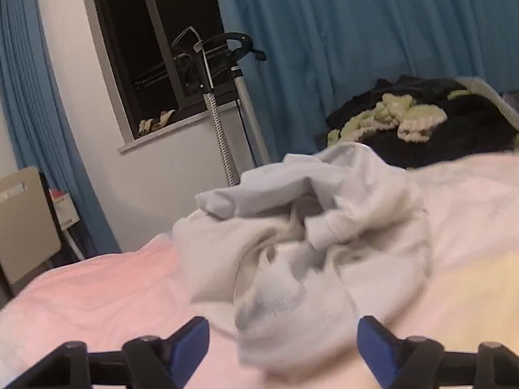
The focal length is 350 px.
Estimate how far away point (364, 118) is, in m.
1.215
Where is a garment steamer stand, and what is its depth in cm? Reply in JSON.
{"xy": [197, 52], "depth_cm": 102.0}
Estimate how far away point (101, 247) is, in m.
1.687
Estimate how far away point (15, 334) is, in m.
0.352
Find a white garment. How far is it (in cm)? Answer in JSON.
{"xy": [320, 241], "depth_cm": 24.6}
